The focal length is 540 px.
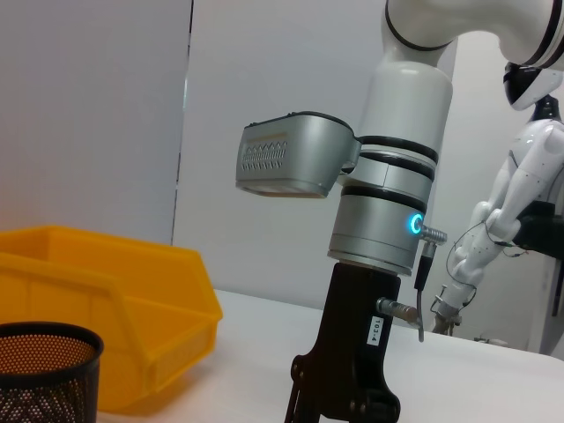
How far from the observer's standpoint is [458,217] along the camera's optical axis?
8.090 ft

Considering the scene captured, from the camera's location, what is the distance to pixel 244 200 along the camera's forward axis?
843 mm

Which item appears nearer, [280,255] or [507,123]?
[280,255]

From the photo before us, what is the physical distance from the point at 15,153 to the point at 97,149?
0.133 meters

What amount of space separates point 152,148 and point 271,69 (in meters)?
0.216

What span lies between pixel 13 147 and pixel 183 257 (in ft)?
0.666

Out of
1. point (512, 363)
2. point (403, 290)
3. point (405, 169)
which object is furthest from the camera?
point (403, 290)

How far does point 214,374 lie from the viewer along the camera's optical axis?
1.777ft

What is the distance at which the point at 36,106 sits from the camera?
1.846 feet

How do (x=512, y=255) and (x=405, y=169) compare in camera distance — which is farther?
(x=512, y=255)

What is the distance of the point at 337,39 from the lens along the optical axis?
785 mm

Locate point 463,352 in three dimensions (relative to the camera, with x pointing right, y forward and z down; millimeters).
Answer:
(235, 678, 174)

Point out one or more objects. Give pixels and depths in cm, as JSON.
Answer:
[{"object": "pen holder", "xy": [44, 374], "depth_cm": 28.1}, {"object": "trash can", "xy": [115, 304], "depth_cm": 41.6}]

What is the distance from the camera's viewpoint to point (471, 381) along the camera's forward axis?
1.954 ft

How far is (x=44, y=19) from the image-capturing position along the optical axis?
1.825ft

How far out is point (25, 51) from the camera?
538 millimetres

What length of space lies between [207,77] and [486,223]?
138.2 centimetres

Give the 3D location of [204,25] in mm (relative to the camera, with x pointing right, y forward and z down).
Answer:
(-110, 832, -291)
